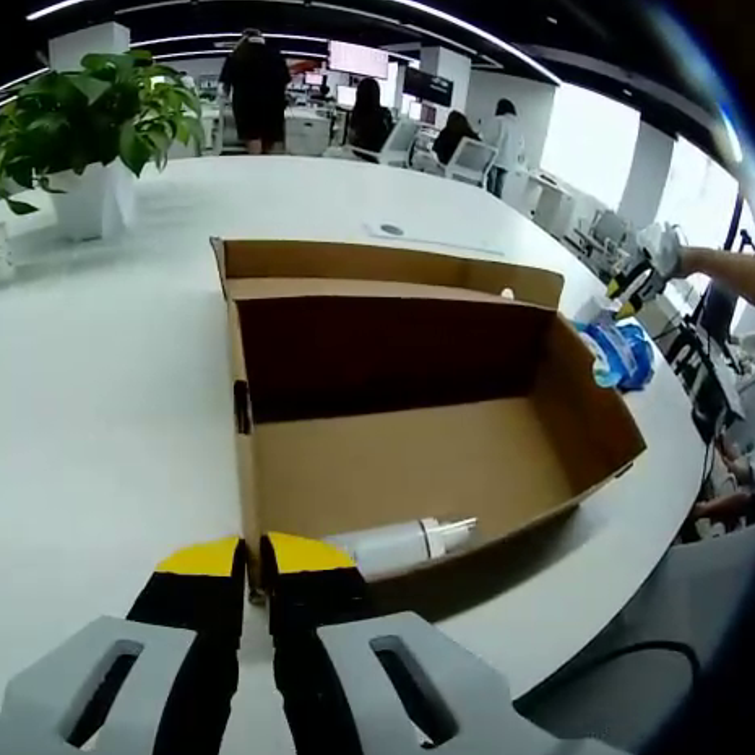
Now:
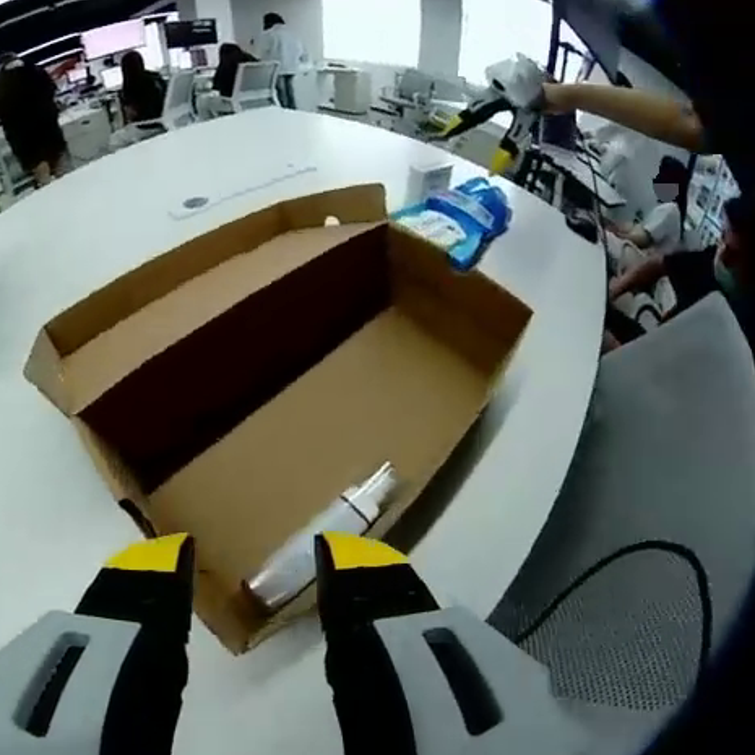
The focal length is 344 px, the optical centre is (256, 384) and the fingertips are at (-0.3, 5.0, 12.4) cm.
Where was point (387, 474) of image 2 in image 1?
[467, 527]
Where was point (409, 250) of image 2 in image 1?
[566, 341]
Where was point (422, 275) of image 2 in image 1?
[566, 372]
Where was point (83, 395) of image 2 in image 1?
[243, 296]
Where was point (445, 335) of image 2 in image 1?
[561, 441]
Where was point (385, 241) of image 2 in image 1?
[549, 323]
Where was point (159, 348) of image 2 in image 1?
[330, 294]
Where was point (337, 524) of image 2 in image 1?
[403, 546]
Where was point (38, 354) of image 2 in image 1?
[215, 250]
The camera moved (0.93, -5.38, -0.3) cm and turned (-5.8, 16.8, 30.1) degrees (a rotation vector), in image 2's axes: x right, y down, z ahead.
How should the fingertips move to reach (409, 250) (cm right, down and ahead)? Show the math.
Same point in image 1: (566, 341)
Lens distortion: too large to triangulate
Depth by eye ≈ 26.2 cm
Right of the camera ≈ 13.4 cm
Down from the camera ≈ -11.7 cm
Offset = (right, down, depth) − fingertips = (13.4, -11.7, 26.2) − (-0.3, 5.0, 12.4) = (13.7, -16.7, 13.8) cm
Is that point where the fingertips would close? no
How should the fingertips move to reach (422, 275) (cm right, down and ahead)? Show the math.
Same point in image 1: (566, 372)
Lens distortion: too large to triangulate
Depth by eye ≈ 26.7 cm
Right of the camera ≈ 14.7 cm
Down from the camera ≈ -9.7 cm
Offset = (right, down, depth) − fingertips = (14.7, -9.7, 26.7) − (-0.3, 5.0, 12.4) = (15.0, -14.7, 14.3) cm
Is that point where the fingertips would close? no
